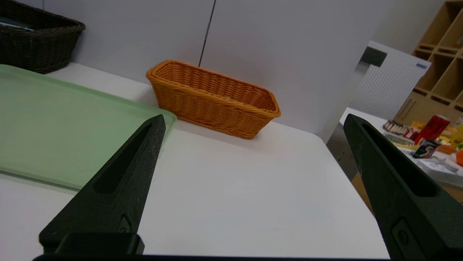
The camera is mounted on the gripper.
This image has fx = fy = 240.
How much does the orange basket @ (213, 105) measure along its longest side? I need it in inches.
10.3 in.
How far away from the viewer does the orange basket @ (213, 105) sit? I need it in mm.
484 mm.
